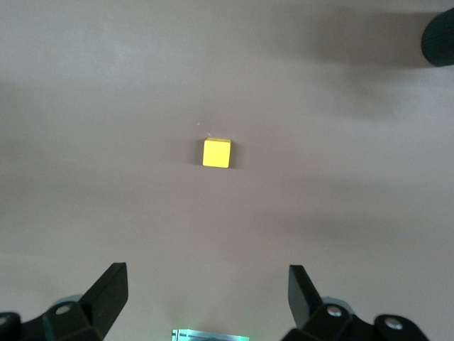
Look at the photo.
gripper opening for the yellow block: 0.049 m
